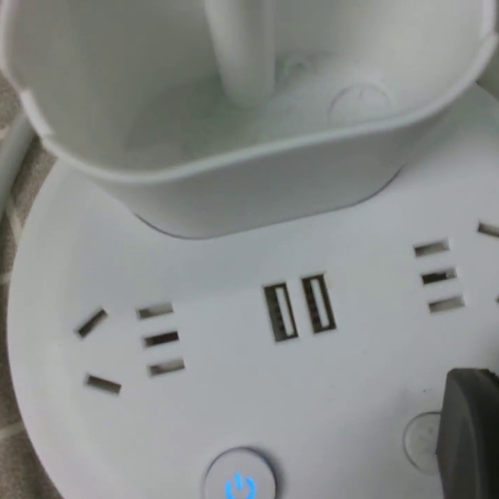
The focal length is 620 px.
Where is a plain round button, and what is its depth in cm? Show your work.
Position in the image: (419, 438)
Edge pixels: (419, 470), (422, 413)
Span in the image = sqrt((422 - 419)^2 + (470 - 413)^2) = 57 px
Physical span: about 1.1 cm
Depth = focal length * physical span / span in the image = 620 * 1.1 / 57 = 12.0 cm
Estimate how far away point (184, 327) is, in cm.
13.3
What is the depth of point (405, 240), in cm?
13.4
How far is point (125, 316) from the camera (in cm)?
13.4
